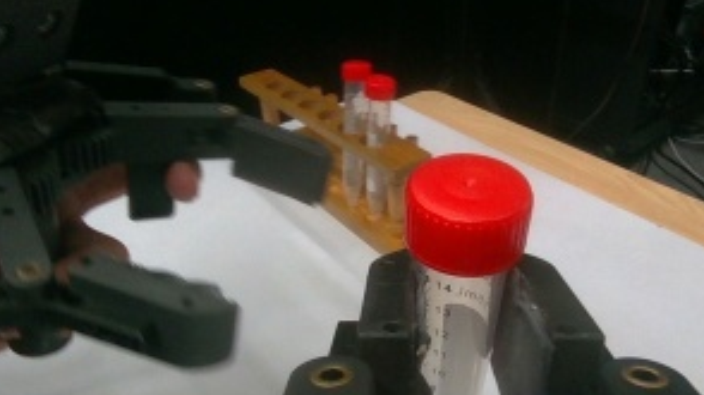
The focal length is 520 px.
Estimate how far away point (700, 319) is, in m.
0.353
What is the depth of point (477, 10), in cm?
155.3
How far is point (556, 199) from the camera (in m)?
0.469
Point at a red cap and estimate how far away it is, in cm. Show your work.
Location: (470, 211)
Opposite edges: (405, 215), (530, 215)
Span in the image = 530 − 405 = 125 px
Physical span ≈ 1.8 cm
Depth = focal length × physical span ÷ span in the image = 520 × 1.8 ÷ 125 = 7.5 cm
